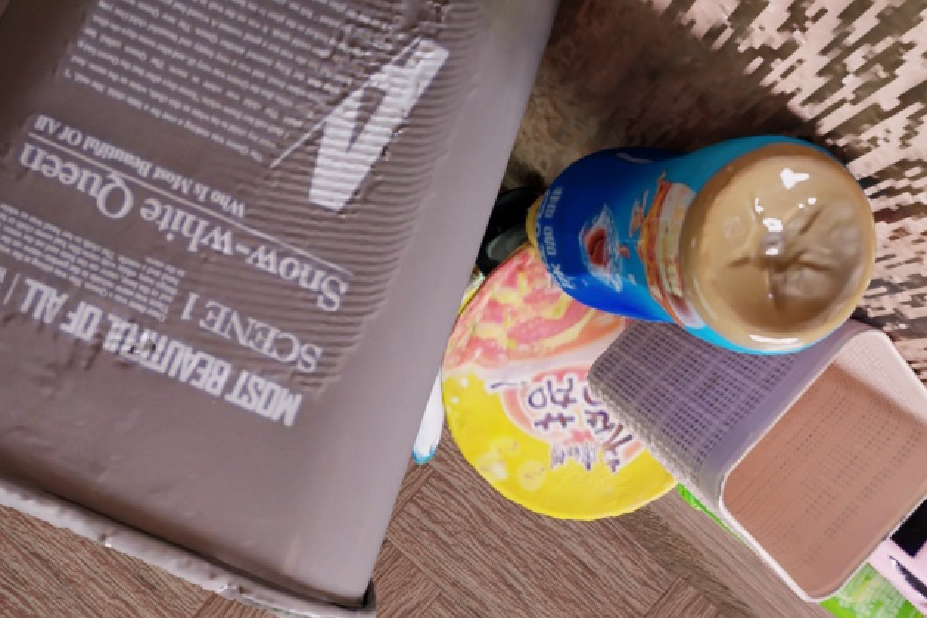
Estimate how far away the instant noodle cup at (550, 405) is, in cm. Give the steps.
Opposite edges: (521, 247), (604, 518)
Physical size: about 14.7 cm
Size in pixels = sqrt((604 - 521)^2 + (518 - 247)^2) = 283 px
Focal length: about 1350 px
Depth = focal length * physical size / size in pixels = 1350 * 14.7 / 283 = 70.1 cm
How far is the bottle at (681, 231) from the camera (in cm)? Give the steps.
Opposite edges: (530, 235), (877, 238)
Physical size: about 12.6 cm
Size in pixels = sqrt((877 - 530)^2 + (238 - 235)^2) = 347 px
Depth = focal length * physical size / size in pixels = 1350 * 12.6 / 347 = 49.0 cm
